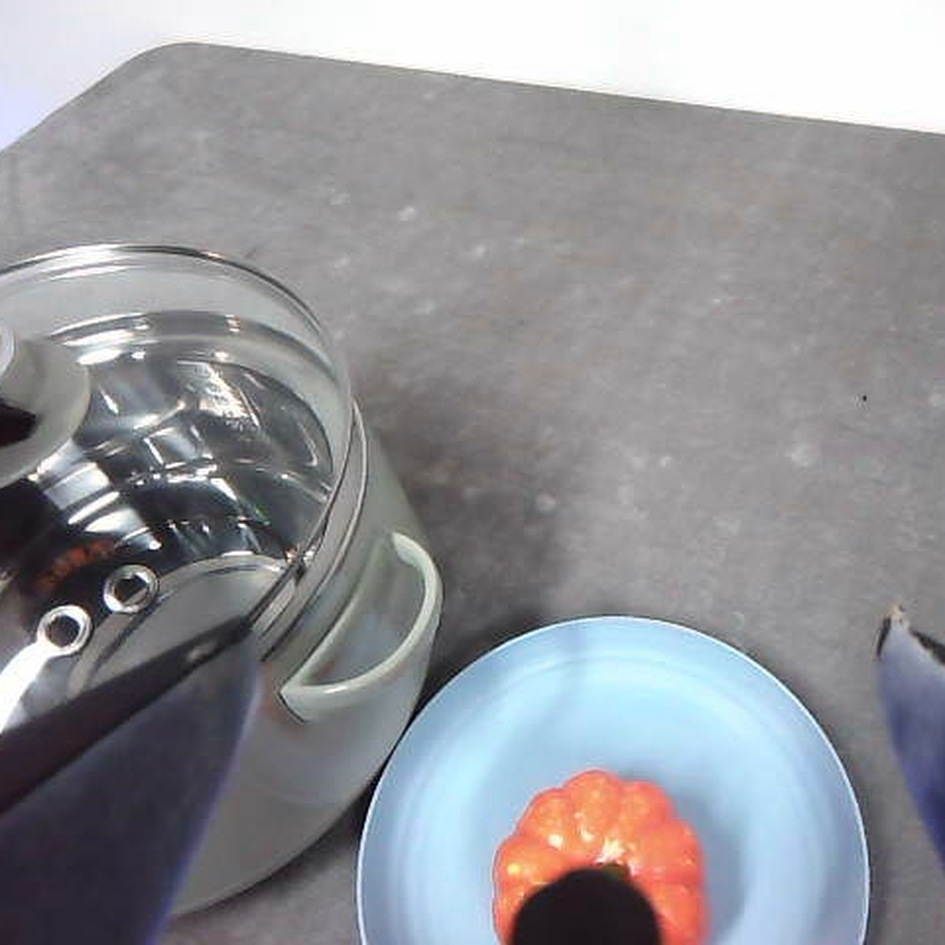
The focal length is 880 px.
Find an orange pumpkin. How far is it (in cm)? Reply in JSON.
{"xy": [605, 821], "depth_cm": 32.5}
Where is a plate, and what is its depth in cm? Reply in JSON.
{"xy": [630, 697], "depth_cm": 41.0}
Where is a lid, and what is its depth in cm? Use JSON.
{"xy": [164, 497], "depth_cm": 45.0}
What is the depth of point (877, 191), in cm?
63.7
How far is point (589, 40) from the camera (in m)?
0.747
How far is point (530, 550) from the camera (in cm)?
47.2
